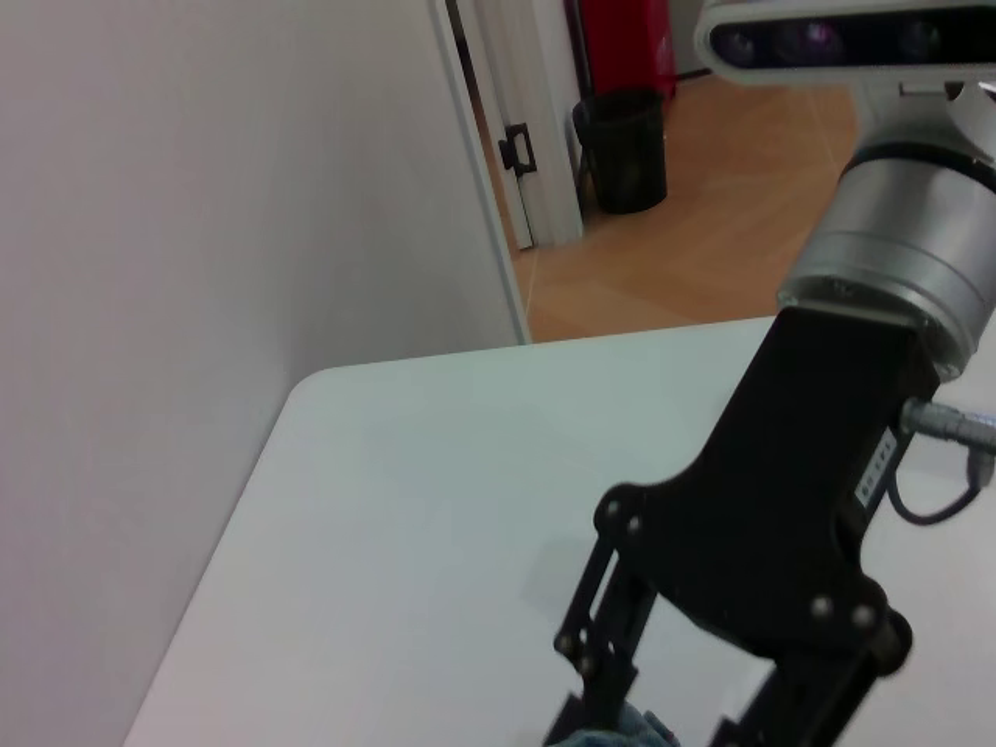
What would a ruler say the black bin is, lengthwise? [m] Round it.
=> 0.3 m
Quick check: width of the black bin? [m] Round it.
=> 0.2 m
